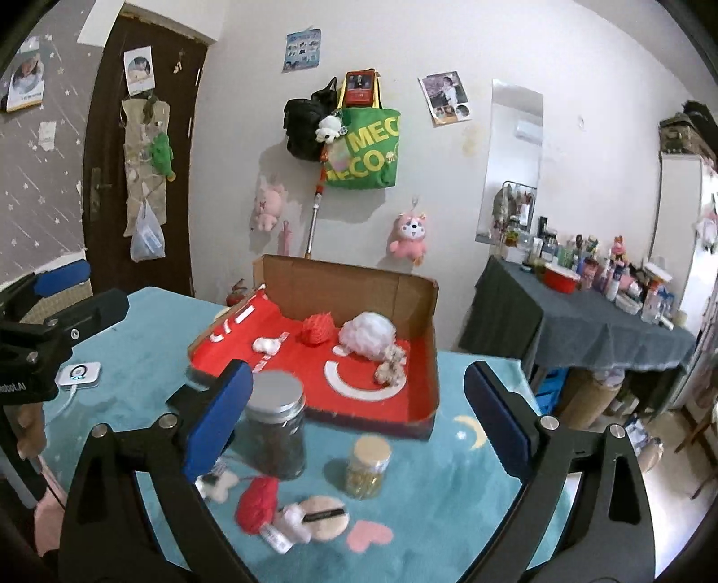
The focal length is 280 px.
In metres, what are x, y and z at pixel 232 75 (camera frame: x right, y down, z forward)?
(-0.755, -1.282, 1.188)

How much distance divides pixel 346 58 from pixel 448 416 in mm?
1560

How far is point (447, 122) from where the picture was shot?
111.5 cm

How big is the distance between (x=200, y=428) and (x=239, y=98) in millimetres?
1759

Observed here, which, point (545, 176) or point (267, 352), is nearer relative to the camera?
point (267, 352)

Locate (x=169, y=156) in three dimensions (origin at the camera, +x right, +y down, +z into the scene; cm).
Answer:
(-102.8, -71.3, 114.6)

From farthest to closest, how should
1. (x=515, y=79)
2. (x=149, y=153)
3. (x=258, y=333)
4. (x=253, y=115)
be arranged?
(x=253, y=115)
(x=149, y=153)
(x=515, y=79)
(x=258, y=333)

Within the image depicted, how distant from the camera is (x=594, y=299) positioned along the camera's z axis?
2.738 feet

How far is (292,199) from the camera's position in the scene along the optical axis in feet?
4.594

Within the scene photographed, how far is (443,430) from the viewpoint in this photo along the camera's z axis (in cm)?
33.7

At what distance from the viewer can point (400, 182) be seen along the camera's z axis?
49.90 inches

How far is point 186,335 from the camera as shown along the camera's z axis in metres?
0.474

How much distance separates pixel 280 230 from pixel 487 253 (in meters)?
1.107

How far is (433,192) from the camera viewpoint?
125.2 cm

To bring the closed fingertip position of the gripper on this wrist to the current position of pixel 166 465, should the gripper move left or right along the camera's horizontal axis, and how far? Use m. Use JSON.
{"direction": "left", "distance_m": 0.048}

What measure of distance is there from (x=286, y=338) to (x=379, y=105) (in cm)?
111.5

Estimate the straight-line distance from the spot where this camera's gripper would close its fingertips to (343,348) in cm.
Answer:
38.6

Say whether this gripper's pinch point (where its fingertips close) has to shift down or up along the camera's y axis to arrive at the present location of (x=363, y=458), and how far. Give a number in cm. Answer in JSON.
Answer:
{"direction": "down", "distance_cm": 12.0}

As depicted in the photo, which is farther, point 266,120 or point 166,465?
point 266,120

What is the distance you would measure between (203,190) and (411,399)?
1.710 meters

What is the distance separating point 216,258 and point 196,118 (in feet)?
3.147

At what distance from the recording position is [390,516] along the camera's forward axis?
214 mm

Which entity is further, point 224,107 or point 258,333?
point 224,107

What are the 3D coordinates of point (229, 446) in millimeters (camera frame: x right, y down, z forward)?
(-156, 198, 273)

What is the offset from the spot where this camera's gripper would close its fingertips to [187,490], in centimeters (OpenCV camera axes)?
(-3.9, 0.9, -8.9)

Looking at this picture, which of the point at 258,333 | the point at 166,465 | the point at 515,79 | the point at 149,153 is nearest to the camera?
the point at 166,465

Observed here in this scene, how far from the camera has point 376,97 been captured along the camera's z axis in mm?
1038
